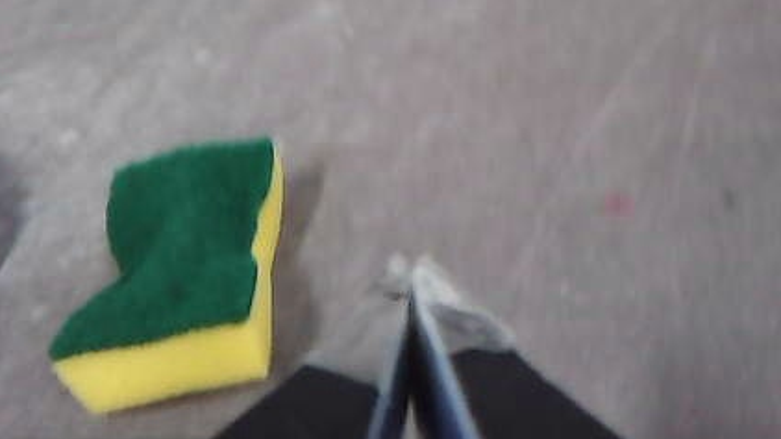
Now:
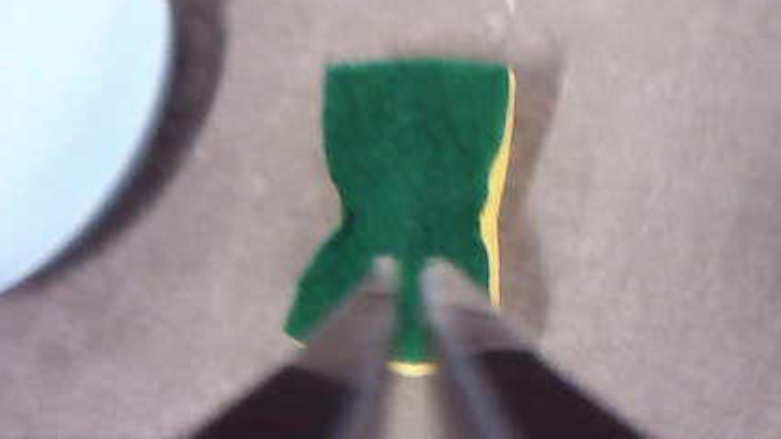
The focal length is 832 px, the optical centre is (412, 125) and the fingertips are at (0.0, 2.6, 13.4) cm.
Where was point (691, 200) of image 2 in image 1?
[432, 224]
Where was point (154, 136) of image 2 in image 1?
out of view
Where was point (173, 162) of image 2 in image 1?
out of view
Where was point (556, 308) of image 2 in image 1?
[325, 322]
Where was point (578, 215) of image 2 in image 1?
[342, 256]
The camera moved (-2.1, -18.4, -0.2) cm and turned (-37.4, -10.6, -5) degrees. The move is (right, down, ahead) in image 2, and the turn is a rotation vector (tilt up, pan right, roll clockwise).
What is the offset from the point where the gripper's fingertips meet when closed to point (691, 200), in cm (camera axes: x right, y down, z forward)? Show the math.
Same point in image 1: (432, 224)
Lens distortion: small
Without the rotation = (432, 224) rotated by (37.4, 10.6, 5) degrees = (627, -363)
Disparity in y = -363 - 200 = -563 px
Pixels from centre = -363 - 125 = -488 px
Depth = (focal length * move down - pixels from centre * move ahead) / disparity = (832 * (-18.4) - (-488) * (-0.2)) / (-563) = (-15308.8 - 97.6) / (-563) = -15406.4 / (-563) = 27.4 cm
Right of the camera = (x - centre x) * depth / focal length = (691 - 412) * 27.4 / 832 = 9.2 cm
Down from the camera = (y - centre y) * depth / focal length = (200 - 125) * 27.4 / 832 = 2.5 cm
Offset = (right, down, depth) - fingertips = (9.2, 2.5, 27.4) - (0.0, 2.6, 13.4) = (9.2, -0.1, 14.0) cm
Would closing now pinch that exact spot? no
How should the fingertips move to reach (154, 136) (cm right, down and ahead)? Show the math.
Same point in image 1: out of view, so can't triangulate
Depth by eye ~ 35.3 cm
Right of the camera = (x - centre x) * depth / focal length = (154 - 412) * 35.3 / 832 = -10.9 cm
Down from the camera = (y - centre y) * depth / focal length = (136 - 125) * 35.3 / 832 = 0.5 cm
Offset = (right, down, depth) - fingertips = (-10.9, 0.5, 35.3) - (0.0, 2.6, 13.4) = (-10.9, -2.1, 21.9) cm
Would closing now pinch that exact spot? no
